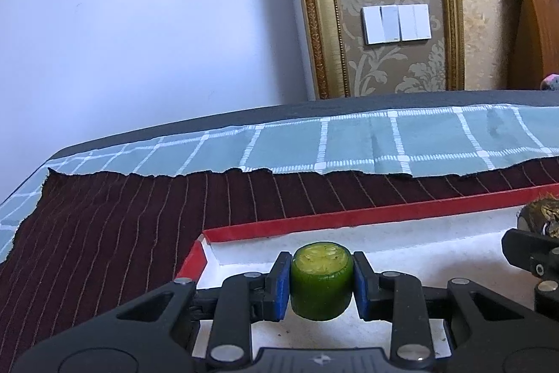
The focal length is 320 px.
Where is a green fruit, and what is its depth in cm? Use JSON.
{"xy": [321, 283], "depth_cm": 13.0}
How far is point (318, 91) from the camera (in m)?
0.702
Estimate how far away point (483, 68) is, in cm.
83.3
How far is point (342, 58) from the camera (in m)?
0.676
